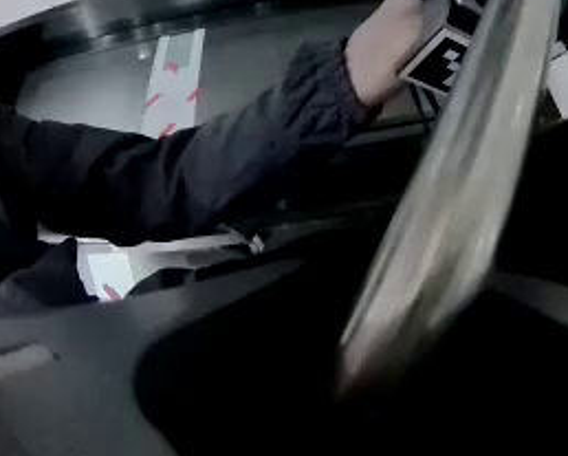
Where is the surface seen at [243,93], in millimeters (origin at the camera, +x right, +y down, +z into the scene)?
(-177, -511, 1257)

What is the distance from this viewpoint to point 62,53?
1.583 metres

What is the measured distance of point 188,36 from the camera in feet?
4.587

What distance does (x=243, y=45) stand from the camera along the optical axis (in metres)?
1.312

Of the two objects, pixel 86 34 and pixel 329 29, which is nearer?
pixel 329 29

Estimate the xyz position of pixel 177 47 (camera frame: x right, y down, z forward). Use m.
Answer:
(-0.533, -0.784, 1.400)

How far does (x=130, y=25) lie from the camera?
1.455 meters

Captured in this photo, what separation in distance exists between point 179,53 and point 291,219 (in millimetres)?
941

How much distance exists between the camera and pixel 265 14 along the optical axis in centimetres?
131.9

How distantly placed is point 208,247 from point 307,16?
1032 millimetres

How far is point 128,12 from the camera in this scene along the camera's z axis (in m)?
1.371

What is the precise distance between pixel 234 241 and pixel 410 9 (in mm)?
1008

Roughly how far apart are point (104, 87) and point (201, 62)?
51.3 centimetres

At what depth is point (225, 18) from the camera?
4.477ft

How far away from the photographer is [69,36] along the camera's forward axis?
1.508 meters
